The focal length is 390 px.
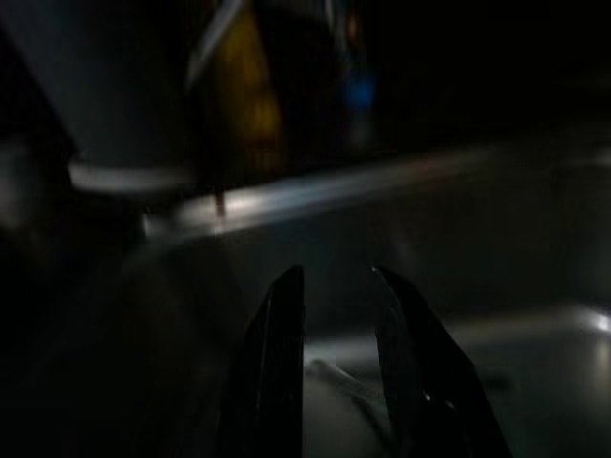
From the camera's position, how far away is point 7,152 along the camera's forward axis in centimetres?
43.8

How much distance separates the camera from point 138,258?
1.233 feet

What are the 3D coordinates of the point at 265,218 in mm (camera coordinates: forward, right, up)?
(389, -41, 5)

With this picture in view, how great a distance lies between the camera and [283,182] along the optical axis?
1.307ft

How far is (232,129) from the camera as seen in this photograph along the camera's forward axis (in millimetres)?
442

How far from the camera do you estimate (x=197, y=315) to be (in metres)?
0.41

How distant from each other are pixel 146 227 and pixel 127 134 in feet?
0.33

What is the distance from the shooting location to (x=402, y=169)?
0.37m

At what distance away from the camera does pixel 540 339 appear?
1.290ft

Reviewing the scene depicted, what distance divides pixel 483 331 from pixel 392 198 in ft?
0.60

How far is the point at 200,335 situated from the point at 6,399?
188 millimetres

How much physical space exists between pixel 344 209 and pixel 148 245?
7.97 inches

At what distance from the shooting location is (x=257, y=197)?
0.40 m

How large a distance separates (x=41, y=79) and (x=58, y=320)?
228 mm

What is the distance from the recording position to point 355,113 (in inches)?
15.75

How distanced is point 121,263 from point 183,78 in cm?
20.2

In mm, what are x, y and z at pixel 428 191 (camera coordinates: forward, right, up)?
(363, 115, 30)

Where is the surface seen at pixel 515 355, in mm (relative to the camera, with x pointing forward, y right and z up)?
(391, 214, -136)
